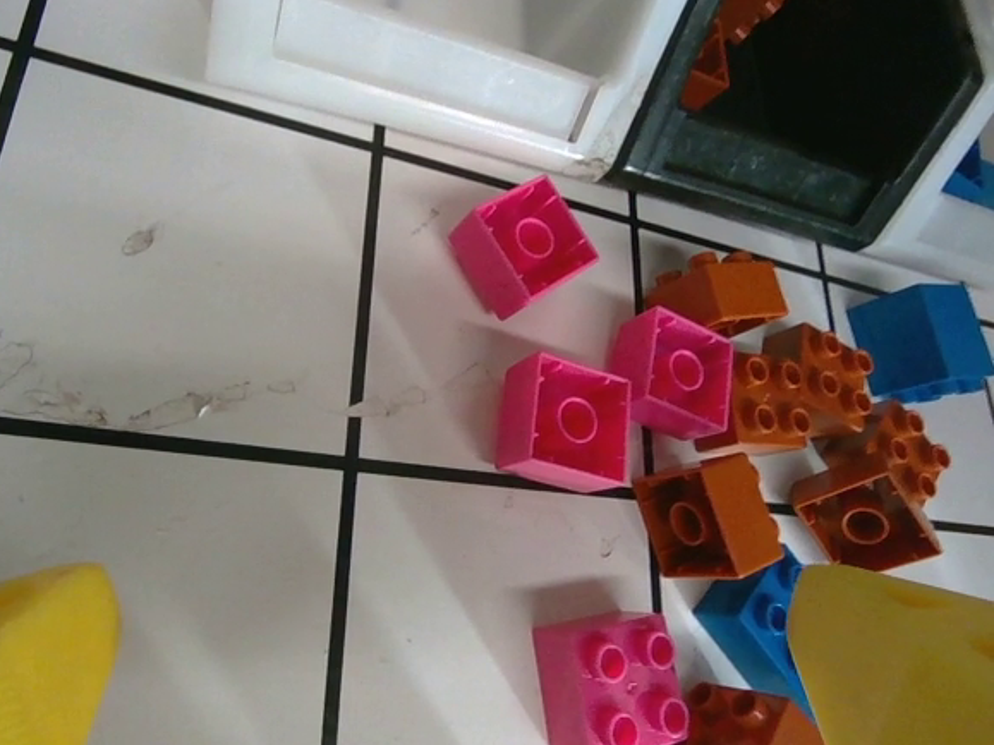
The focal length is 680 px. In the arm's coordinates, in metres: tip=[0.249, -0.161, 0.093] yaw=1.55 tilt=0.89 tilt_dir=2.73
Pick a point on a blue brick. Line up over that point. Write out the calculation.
Blue brick: at (919, 330)
Spot straight below the gripper: (300, 594)
Gap right in the picture ≈ 0.226 m
Gap up in the picture ≈ 0.095 m
Picture right, in the arm's axes = (cos(yaw), sin(yaw)) = (cos(1.55), sin(1.55)) = (0.021, 1.000)
Picture up, in the arm's axes = (-sin(yaw), cos(yaw)) = (-1.000, 0.021)
Move = gap right · picture right + gap up · picture up = 0.226 · (0.021, 1.000) + 0.095 · (-1.000, 0.021) = (-0.090, 0.228) m
Target = tip + move = (0.249, -0.161) + (-0.090, 0.228) = (0.159, 0.067) m
Length of the move = √((-0.090)² + 0.228²) = 0.245 m
Lined up to begin with (within 0.02 m)? 0.245 ≥ 0.02, so no
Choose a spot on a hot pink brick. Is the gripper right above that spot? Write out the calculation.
Hot pink brick: at (610, 690)
Spot straight below the gripper: (300, 594)
Gap right in the picture ≈ 0.077 m
Gap up in the picture ≈ -0.023 m
Picture right, in the arm's axes = (cos(yaw), sin(yaw)) = (cos(1.55), sin(1.55)) = (0.021, 1.000)
Picture up, in the arm's axes = (-sin(yaw), cos(yaw)) = (-1.000, 0.021)
Move = gap right · picture right + gap up · picture up = 0.077 · (0.021, 1.000) + (-0.023) · (-1.000, 0.021) = (0.025, 0.077) m
Target = tip + move = (0.249, -0.161) + (0.025, 0.077) = (0.274, -0.084) m
Length of the move = √(0.025² + 0.077²) = 0.081 m
Lined up (within 0.02 m)? 0.081 ≥ 0.02, so no
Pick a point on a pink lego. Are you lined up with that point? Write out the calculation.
Pink lego: at (519, 244)
Spot straight below the gripper: (300, 594)
Gap right in the picture ≈ 0.052 m
Gap up in the picture ≈ 0.096 m
Picture right, in the arm's axes = (cos(yaw), sin(yaw)) = (cos(1.55), sin(1.55)) = (0.021, 1.000)
Picture up, in the arm's axes = (-sin(yaw), cos(yaw)) = (-1.000, 0.021)
Move = gap right · picture right + gap up · picture up = 0.052 · (0.021, 1.000) + 0.096 · (-1.000, 0.021) = (-0.095, 0.054) m
Target = tip + move = (0.249, -0.161) + (-0.095, 0.054) = (0.154, -0.107) m
Length of the move = √((-0.095)² + 0.054²) = 0.109 m
Lined up (within 0.02 m)? 0.109 ≥ 0.02, so no
